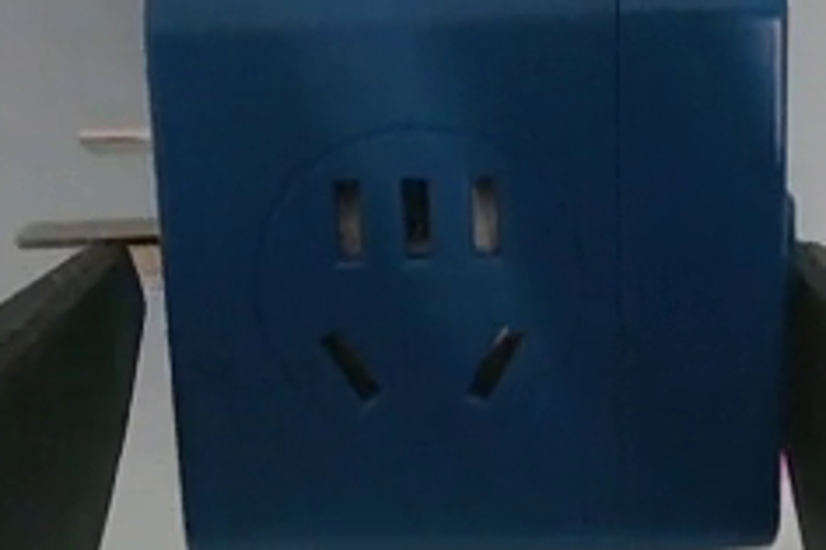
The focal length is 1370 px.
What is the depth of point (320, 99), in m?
0.125
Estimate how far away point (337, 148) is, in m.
0.126
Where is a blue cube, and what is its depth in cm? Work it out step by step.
Location: (477, 229)
Edge pixels: (166, 248), (788, 236)
Size in the image = √((788 - 166)² + (248 - 236)²) = 622 px
Actual size ≈ 5.8 cm
Depth = focal length · actual size / size in the image = 1370 · 5.8 / 622 = 12.8 cm
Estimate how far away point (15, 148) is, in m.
0.185
